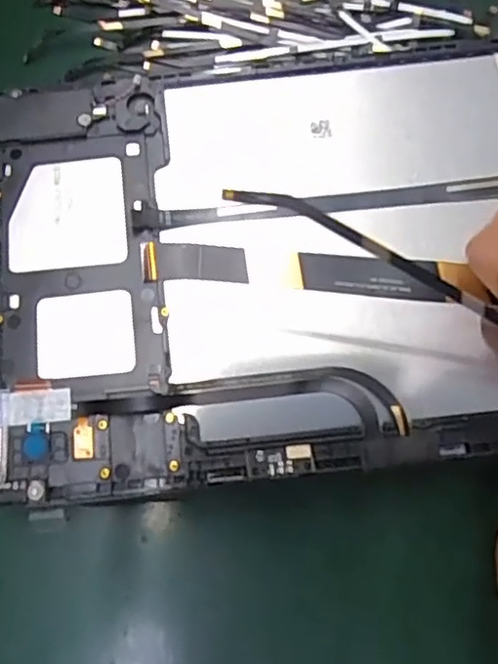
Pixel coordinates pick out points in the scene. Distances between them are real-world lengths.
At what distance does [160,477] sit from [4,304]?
0.078 meters

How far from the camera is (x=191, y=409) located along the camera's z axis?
0.208 metres

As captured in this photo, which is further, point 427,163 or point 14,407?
point 427,163

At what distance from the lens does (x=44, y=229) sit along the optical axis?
0.219m

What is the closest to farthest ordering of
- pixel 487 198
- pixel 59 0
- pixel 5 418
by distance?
pixel 5 418
pixel 487 198
pixel 59 0

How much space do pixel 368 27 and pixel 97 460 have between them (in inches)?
8.27

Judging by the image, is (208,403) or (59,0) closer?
(208,403)

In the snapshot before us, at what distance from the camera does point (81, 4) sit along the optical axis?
0.271m

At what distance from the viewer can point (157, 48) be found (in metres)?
0.265

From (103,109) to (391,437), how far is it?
0.498 feet

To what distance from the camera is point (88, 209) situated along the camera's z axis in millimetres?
222

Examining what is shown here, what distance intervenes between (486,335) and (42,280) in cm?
15.0

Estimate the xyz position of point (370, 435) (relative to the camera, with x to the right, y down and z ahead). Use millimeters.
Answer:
(36, 31, 209)

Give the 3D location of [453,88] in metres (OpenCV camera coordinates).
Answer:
(0.077, -0.093, 0.243)

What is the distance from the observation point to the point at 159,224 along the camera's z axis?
0.220 metres

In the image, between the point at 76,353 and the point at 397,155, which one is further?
the point at 397,155

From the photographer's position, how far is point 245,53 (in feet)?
0.875

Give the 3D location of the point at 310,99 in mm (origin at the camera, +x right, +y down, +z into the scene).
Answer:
(23, -89, 239)

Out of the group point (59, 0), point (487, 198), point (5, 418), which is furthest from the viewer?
point (59, 0)

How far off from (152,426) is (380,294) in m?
0.087

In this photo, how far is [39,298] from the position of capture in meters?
0.214

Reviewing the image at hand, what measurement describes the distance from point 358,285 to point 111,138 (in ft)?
0.340

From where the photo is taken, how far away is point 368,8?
0.274 meters
